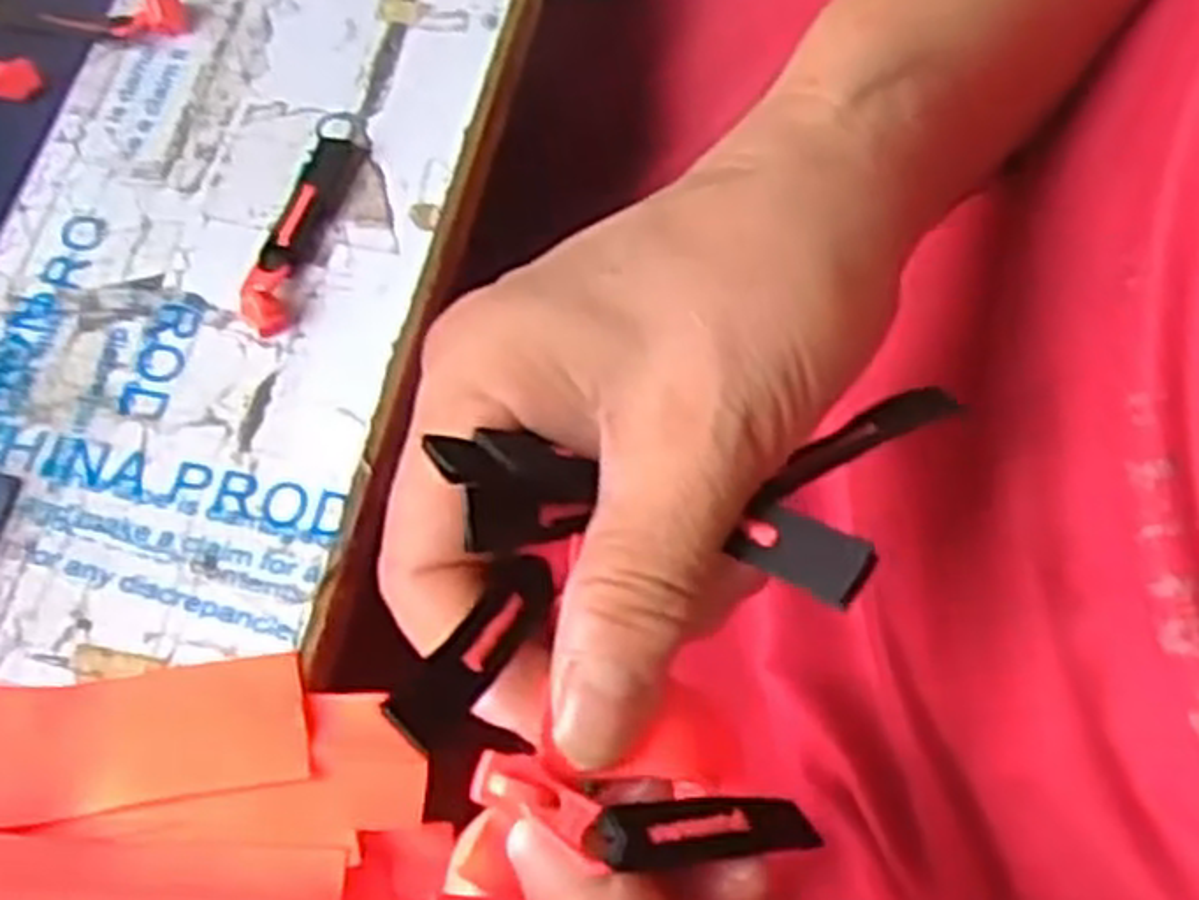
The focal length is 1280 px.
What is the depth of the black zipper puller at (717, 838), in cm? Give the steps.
Opposite edges: (584, 845), (813, 824)
Actual size ≈ 4.1 cm
Size in the image = √((813 − 584)² + (845 − 824)²) = 230 px
Distance from the camera = focal length × actual size ÷ size in the image = 1280 × 4.1 ÷ 230 = 22.8 cm
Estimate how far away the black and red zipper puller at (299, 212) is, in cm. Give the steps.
Opposite edges: (352, 117), (254, 330)
Actual size ≈ 6.8 cm
Size in the image = √((352 − 254)² + (330 − 117)²) = 234 px
Distance from the camera = focal length × actual size ÷ size in the image = 1280 × 6.8 ÷ 234 = 37.2 cm
